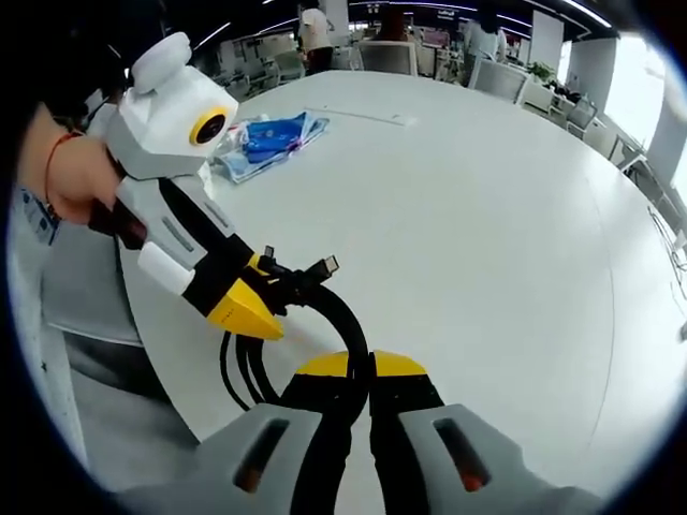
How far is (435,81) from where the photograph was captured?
0.722 m

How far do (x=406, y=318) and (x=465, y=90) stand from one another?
907 mm

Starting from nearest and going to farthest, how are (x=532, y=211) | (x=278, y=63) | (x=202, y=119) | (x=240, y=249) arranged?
(x=202, y=119) < (x=240, y=249) < (x=532, y=211) < (x=278, y=63)

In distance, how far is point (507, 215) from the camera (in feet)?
0.797

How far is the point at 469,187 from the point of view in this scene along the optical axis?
27.6cm

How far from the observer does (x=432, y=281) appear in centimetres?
20.0

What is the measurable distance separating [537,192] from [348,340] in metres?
0.362

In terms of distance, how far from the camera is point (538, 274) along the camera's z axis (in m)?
0.190

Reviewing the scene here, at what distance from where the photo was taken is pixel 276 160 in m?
0.339

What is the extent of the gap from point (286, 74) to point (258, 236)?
135.80 inches

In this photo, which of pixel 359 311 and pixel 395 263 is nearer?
pixel 359 311

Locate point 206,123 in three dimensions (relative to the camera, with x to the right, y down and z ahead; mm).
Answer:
(-83, -71, 92)

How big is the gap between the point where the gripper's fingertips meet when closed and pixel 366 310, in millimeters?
61

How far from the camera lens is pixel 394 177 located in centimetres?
29.5

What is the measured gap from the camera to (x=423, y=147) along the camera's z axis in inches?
13.51

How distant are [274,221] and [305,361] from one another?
6.59 inches

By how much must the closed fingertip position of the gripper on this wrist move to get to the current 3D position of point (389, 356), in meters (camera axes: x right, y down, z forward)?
(0.004, -0.007, -0.032)

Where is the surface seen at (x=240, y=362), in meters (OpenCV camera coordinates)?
(-0.080, 0.078, 0.131)

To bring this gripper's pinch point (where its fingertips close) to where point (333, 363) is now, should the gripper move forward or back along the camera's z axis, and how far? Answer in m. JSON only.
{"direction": "back", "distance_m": 0.037}

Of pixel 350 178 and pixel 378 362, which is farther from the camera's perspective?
pixel 350 178

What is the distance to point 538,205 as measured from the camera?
0.824 feet

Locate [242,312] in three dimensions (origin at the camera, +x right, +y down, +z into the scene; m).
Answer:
(-0.060, 0.033, 0.107)

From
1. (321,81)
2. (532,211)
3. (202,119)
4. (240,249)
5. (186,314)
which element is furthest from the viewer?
(321,81)

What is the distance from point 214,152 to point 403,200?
36.0cm

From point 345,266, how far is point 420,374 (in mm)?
147

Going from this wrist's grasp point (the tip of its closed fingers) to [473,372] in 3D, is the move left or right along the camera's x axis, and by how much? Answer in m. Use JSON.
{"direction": "right", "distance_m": 0.085}
